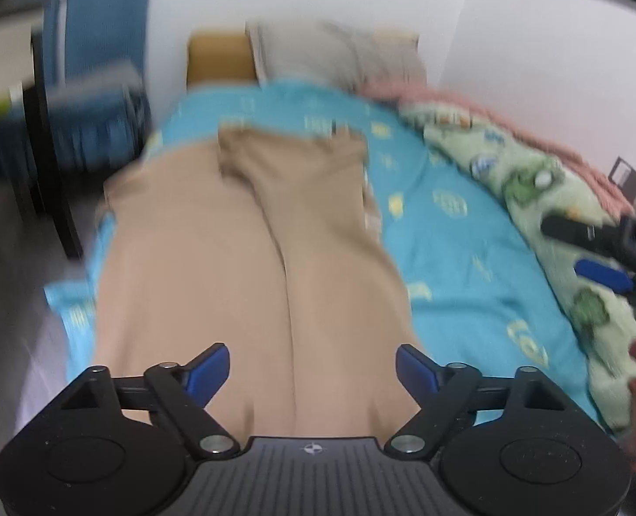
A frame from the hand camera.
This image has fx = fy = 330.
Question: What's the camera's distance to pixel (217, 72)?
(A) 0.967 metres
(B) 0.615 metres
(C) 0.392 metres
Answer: (A)

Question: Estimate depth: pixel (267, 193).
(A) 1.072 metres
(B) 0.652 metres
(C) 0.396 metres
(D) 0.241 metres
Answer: (C)

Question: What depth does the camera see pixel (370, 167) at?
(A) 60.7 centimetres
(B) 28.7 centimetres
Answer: (A)

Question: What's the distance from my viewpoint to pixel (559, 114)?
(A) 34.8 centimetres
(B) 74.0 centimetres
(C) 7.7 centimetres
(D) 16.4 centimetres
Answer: (B)

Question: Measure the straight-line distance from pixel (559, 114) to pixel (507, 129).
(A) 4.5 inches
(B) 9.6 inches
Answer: (B)

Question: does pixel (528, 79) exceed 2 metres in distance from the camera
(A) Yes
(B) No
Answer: (B)

